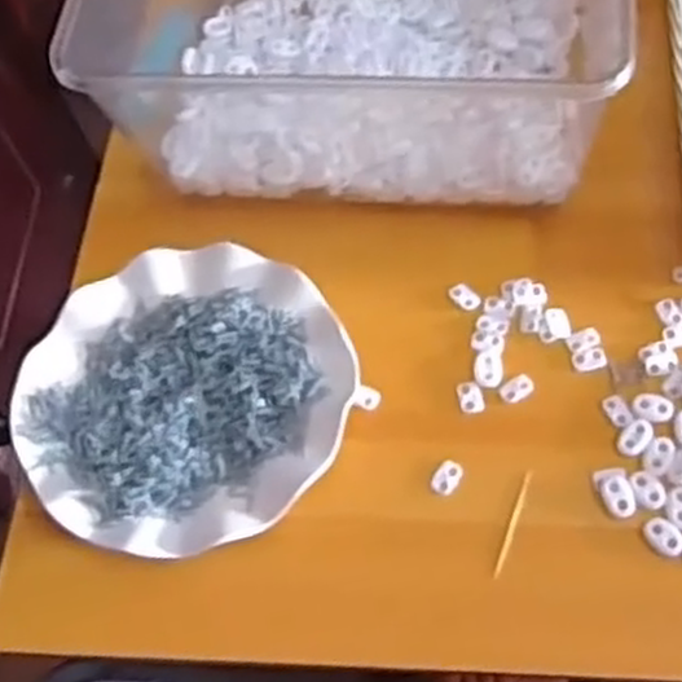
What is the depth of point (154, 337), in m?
0.561
